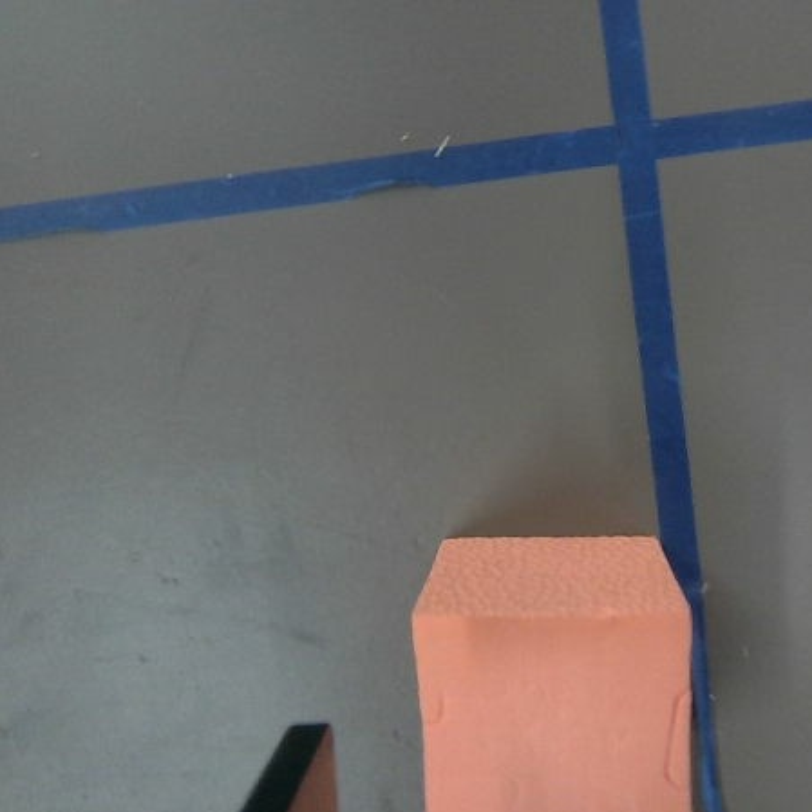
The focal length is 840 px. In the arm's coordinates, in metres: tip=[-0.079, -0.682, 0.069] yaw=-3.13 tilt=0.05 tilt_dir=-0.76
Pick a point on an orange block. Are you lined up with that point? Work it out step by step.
Orange block: at (552, 641)
Spot straight below the gripper: (583, 718)
Offset right in the image ≈ -0.006 m
Offset up in the image ≈ 0.016 m
Image right, in the arm's axes = (cos(yaw), sin(yaw)) = (cos(-3.13), sin(-3.13)) = (-1.000, -0.012)
Image up, in the arm's axes = (-sin(yaw), cos(yaw)) = (0.012, -1.000)
Move = offset right × image right + offset up × image up = -0.006 × (-1.000, -0.012) + 0.016 × (0.012, -1.000) = (0.006, -0.016) m
Goal = tip + move = (-0.079, -0.682) + (0.006, -0.016) = (-0.073, -0.698) m
Length of the move = √(0.006² + (-0.016)²) = 0.017 m
Lined up (within 0.02 m)? 0.017 < 0.02, so yes
